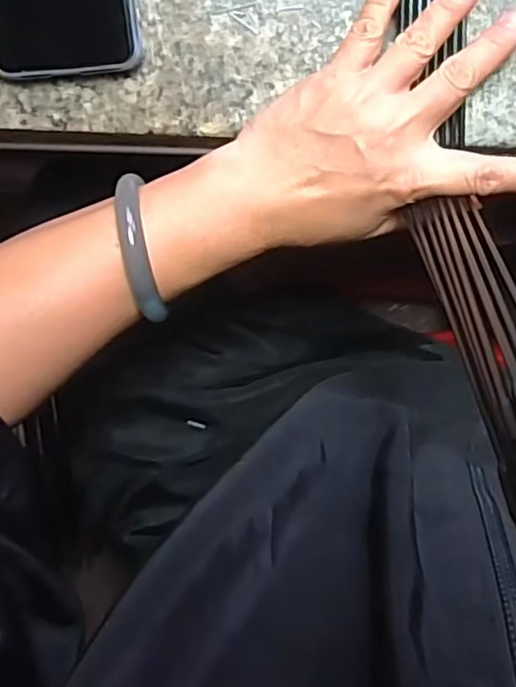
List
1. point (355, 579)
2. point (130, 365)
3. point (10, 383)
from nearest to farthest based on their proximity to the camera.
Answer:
point (355, 579), point (10, 383), point (130, 365)

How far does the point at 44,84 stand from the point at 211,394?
0.780ft

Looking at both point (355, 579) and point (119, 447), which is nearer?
point (355, 579)

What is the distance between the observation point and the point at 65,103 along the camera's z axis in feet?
1.044

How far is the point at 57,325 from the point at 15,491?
0.265 feet

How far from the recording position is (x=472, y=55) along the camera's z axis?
0.265m

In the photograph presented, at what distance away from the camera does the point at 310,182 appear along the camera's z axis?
0.923 feet

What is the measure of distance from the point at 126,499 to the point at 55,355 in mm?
226

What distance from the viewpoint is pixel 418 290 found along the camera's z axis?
3.509 feet

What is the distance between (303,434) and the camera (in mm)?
319

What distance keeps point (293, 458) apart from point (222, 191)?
126 mm

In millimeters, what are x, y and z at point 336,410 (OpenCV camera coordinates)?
(42, 33, 339)

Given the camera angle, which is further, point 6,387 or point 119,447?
point 119,447

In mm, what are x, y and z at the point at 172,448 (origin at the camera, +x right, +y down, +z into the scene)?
(-57, 69, 473)

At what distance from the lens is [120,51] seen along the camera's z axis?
0.969 ft

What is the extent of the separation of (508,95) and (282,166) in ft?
0.406

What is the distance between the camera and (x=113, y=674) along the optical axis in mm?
210

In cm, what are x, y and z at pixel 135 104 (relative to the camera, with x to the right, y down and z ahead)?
(-6.2, -12.2, 31.5)

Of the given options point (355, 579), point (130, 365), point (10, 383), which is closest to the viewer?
point (355, 579)

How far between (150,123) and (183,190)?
0.054 meters

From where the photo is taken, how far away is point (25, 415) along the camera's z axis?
30.3 cm

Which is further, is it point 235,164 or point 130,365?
point 130,365

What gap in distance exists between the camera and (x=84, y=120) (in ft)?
1.045
